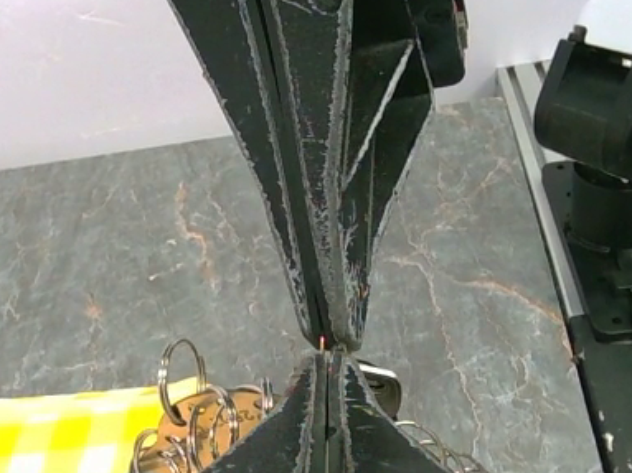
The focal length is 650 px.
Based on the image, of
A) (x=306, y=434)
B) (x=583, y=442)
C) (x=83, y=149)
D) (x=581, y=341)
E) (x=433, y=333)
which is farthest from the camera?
(x=83, y=149)

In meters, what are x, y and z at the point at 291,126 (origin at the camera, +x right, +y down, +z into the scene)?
(-0.005, -0.024, 0.144)

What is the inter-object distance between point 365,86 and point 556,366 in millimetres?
295

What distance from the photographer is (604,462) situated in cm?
34.3

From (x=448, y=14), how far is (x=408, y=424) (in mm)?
273

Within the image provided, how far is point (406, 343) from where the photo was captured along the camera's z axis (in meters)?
0.439

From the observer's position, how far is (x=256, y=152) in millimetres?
147

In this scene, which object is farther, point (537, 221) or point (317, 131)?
point (537, 221)

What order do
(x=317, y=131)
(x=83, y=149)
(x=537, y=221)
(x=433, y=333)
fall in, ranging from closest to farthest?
(x=317, y=131)
(x=433, y=333)
(x=537, y=221)
(x=83, y=149)

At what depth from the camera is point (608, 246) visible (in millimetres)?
442

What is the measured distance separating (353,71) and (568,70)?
0.271m

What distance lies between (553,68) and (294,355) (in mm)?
252

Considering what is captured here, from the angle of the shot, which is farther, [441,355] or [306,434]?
[441,355]

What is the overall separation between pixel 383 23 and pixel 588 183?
305mm

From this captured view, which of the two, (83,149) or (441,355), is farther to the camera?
(83,149)

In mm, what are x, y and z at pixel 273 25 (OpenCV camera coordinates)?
(-9, -43, 138)

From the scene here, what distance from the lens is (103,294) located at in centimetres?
55.6

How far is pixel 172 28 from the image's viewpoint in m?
0.710

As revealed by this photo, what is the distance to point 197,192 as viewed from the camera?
0.652 metres

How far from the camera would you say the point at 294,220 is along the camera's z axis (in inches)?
5.84

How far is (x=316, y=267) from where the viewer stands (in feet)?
0.492

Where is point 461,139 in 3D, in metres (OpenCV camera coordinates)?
(0.141, -0.094, 0.631)
